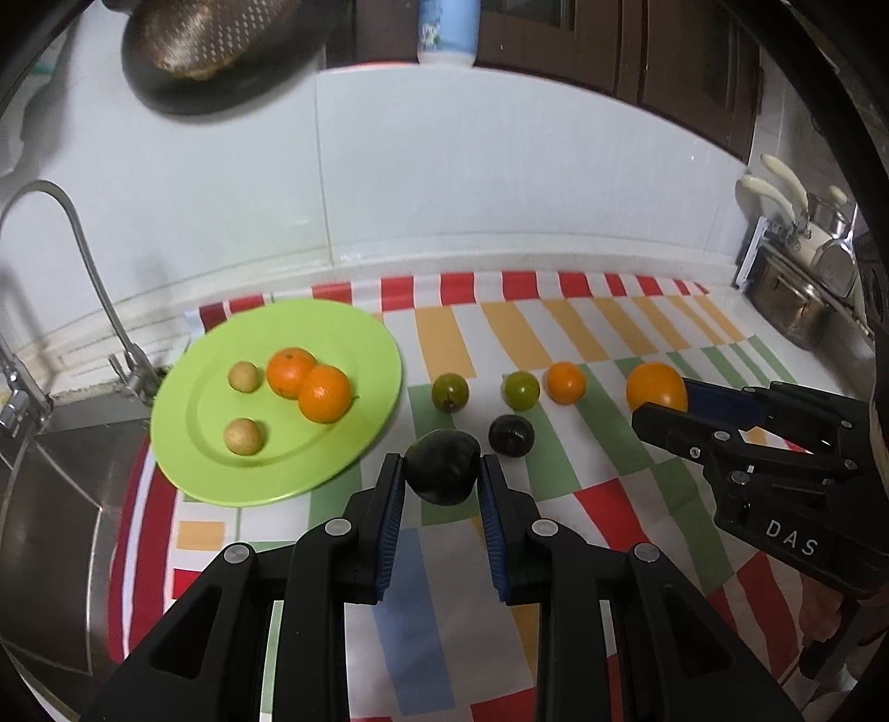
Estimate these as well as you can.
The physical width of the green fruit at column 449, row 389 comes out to 26mm.
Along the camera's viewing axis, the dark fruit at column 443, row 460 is 107mm out.
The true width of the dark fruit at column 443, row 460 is 25mm.
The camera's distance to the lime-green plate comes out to 233mm.
